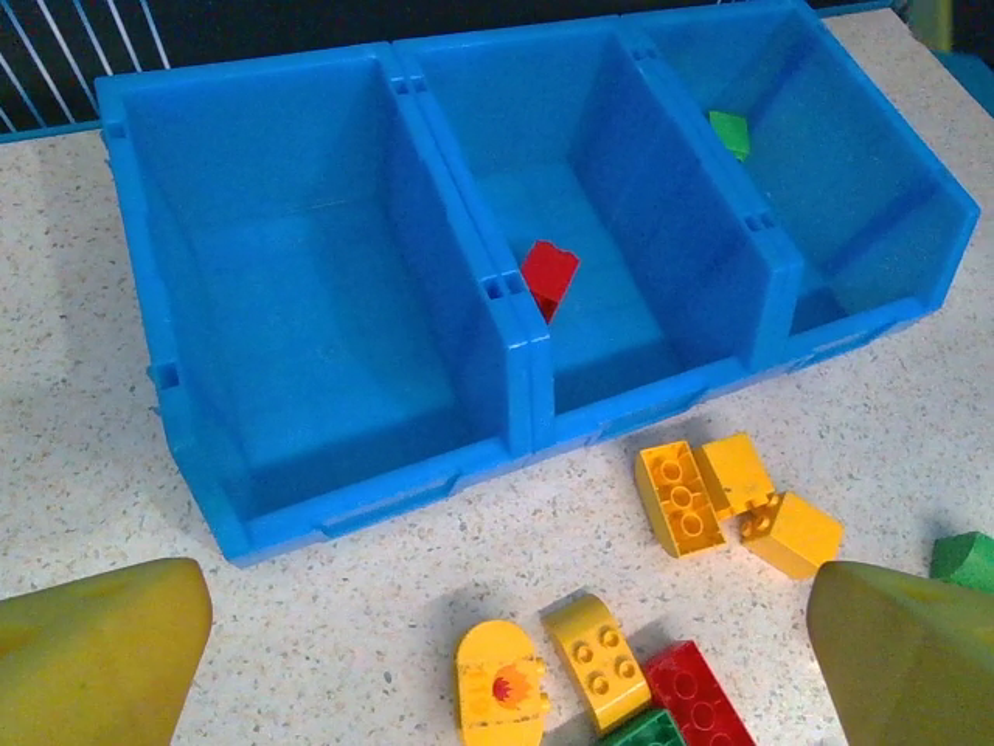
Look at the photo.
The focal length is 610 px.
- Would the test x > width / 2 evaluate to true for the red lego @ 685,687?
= yes
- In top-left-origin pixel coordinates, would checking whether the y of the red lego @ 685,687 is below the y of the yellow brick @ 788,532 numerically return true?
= no
